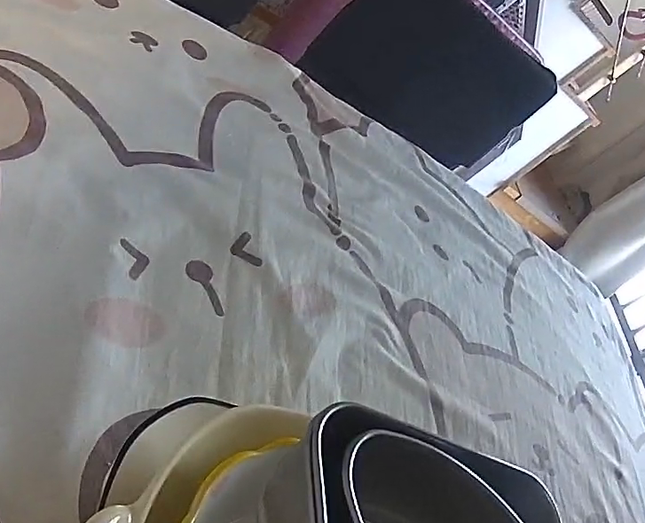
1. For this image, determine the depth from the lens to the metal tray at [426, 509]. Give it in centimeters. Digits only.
20.1
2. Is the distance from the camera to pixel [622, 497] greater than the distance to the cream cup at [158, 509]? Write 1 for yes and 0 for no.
1
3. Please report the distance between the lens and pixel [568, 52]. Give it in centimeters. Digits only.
219.6
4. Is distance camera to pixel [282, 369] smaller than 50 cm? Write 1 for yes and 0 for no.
1
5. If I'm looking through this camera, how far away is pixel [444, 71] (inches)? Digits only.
43.0
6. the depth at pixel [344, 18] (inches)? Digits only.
41.0
